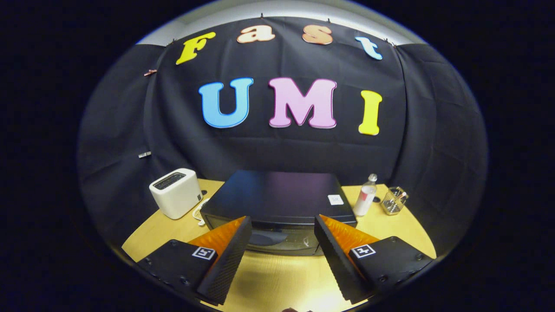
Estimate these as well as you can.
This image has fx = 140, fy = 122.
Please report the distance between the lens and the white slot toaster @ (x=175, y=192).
about 41.0 centimeters
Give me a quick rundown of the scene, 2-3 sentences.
A fisheye view shows a light wooden table with a large dark box-shaped object in the middle, a white appliance on the left, and a bottle and a small container on the right. Dark fabric hangs behind it with colorful letters spelling "Fast UMI". Two gripper fingers with orange and black parts reach in from the bottom.
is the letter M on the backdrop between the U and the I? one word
Yes
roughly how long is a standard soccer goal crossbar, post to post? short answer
About 7.32 m (24 ft).
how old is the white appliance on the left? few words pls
Can't tell from the photo.
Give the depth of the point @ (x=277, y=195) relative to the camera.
about 34.3 centimeters
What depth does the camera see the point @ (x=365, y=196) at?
about 41.4 centimeters
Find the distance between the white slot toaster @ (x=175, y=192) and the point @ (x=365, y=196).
about 68.1 centimeters
